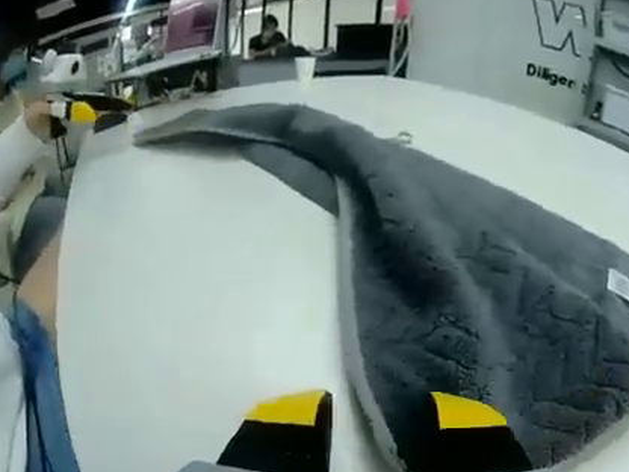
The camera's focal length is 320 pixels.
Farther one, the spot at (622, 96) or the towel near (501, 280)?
The spot at (622, 96).
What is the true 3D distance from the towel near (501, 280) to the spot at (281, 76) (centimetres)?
About 272.7 centimetres.
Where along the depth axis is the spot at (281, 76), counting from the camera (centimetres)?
About 247.9 centimetres.
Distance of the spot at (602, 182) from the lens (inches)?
About 13.9 inches.
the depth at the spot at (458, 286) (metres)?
About 0.153 metres.
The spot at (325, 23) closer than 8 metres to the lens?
Yes.
